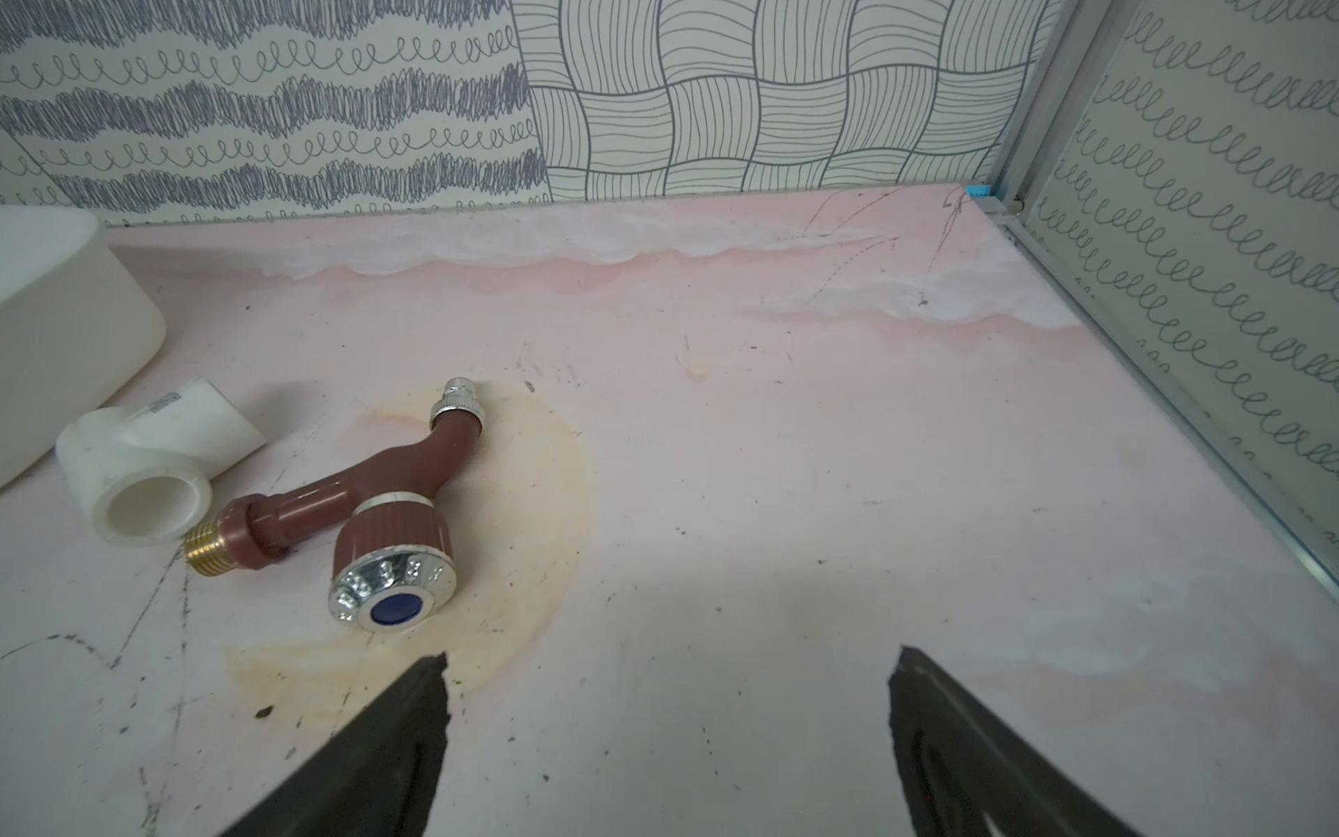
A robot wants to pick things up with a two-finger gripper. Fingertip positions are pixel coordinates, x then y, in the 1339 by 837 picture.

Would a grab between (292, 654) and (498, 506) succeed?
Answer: Yes

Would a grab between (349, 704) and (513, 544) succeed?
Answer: No

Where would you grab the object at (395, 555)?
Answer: [[324, 662], [479, 511]]

